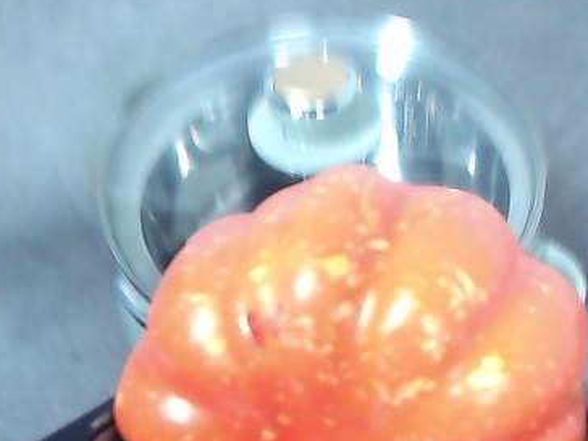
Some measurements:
hey which is further back, the orange pumpkin at (357,370) or the lid at (320,130)
=> the lid
Checking: how far is pixel (188,144) from my camera right now (cm)? A rough figure will do.
=> approx. 47 centimetres
How far into the scene is pixel (118,104), counting from the camera (cm)? A rough figure will do.
=> approx. 68 centimetres
How far into the scene is pixel (57,319), counting from the camera (cm)? A rough figure will do.
=> approx. 53 centimetres
